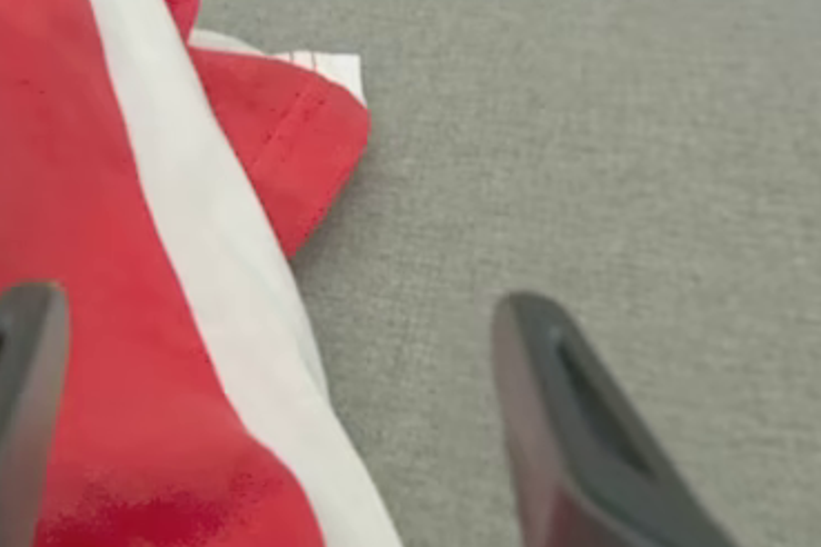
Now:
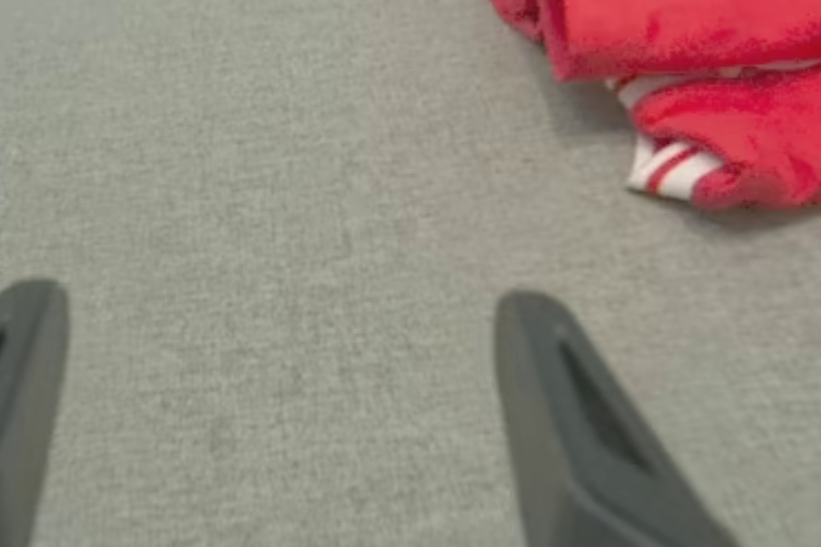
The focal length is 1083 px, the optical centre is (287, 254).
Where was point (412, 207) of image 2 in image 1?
out of view
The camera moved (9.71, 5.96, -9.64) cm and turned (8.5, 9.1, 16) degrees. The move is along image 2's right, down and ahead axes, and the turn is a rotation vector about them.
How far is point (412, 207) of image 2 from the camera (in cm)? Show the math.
Match in image 1: out of view, so can't triangulate
Estimated depth ~ 25.4 cm
